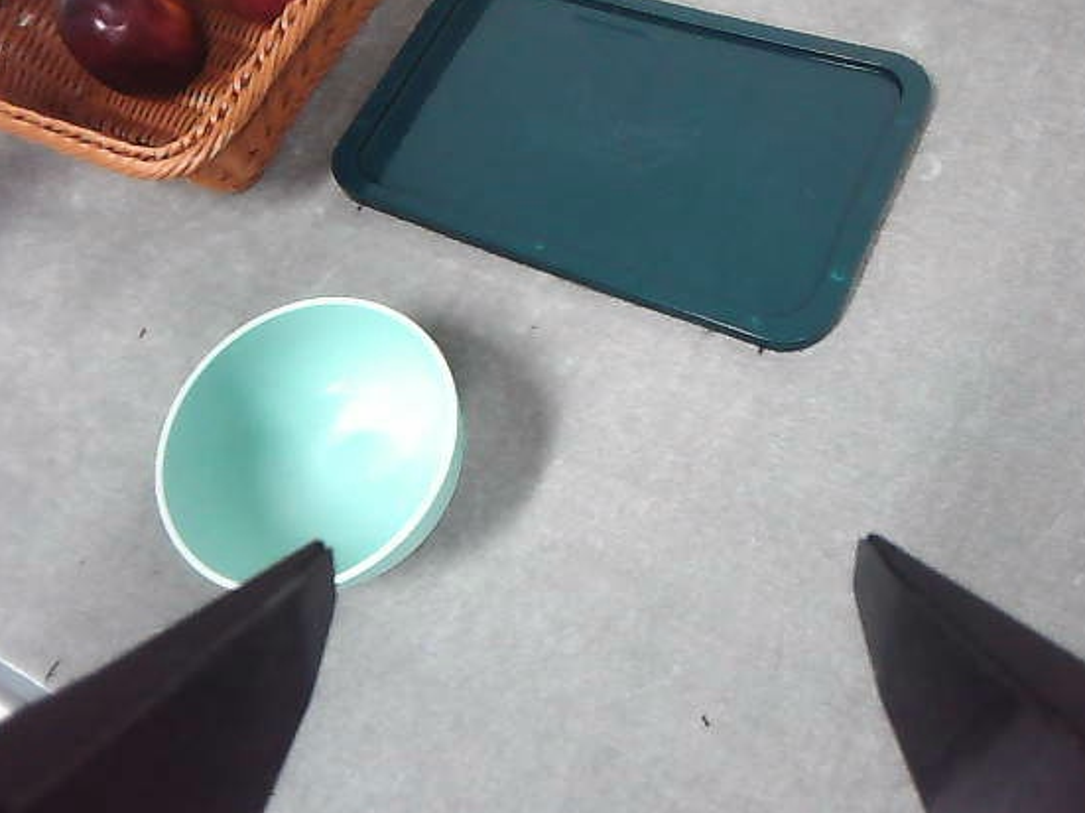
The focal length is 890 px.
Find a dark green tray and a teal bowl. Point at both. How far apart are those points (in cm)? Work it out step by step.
Dark green tray: at (638, 142), depth ≈ 43.6 cm
Teal bowl: at (314, 437), depth ≈ 39.9 cm
Gap across the image ≈ 20.5 cm
Depth gap = 43.6 - 39.9 = 3.7 cm
Distance = √(gap across the image² + depth gap²) = √(20.5² + 3.7²) = 20.8 cm
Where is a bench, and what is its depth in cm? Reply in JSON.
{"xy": [737, 573], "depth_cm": 34.7}
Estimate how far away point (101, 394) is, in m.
0.432
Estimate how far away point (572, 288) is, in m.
0.413
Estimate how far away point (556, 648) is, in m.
0.347
